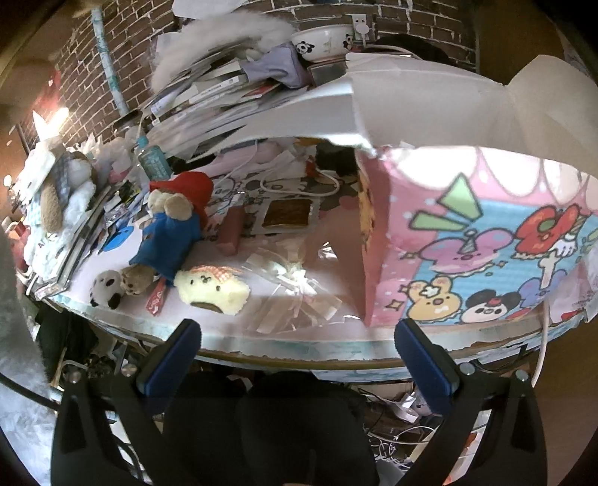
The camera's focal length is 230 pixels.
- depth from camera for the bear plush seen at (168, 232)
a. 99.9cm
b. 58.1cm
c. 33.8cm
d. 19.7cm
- d
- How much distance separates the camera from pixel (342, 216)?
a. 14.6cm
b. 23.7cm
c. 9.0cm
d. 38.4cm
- b
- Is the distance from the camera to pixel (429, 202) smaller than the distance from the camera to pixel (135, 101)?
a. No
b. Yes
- b
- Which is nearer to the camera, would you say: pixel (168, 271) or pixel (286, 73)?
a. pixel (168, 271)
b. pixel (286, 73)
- a
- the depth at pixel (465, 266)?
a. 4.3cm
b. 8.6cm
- b
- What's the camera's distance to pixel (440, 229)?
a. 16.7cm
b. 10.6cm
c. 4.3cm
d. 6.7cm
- d
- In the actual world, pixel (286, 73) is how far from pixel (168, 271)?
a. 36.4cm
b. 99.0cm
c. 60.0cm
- a
